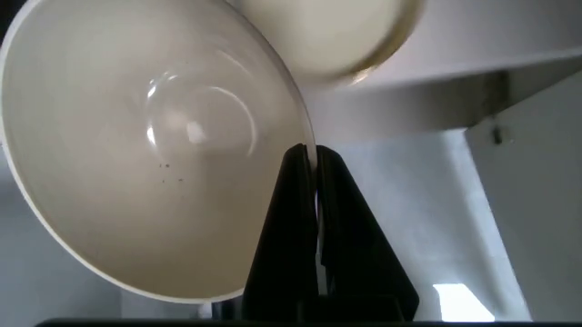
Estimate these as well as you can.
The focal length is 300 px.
[request] Is the spot at pixel column 476, row 196 less than 90 centimetres away from where the picture was taken?
[reply] yes
[request] How far away does the spot at pixel column 272, row 153 sit from the point where this was shot?
[reply] 18 centimetres
[request] Based on this photo, what's the distance between the spot at pixel column 272, row 153 and the spot at pixel column 94, row 191?
[reply] 11 centimetres
[request] Depth reading at the spot at pixel column 224, row 278?
[reply] 16 centimetres
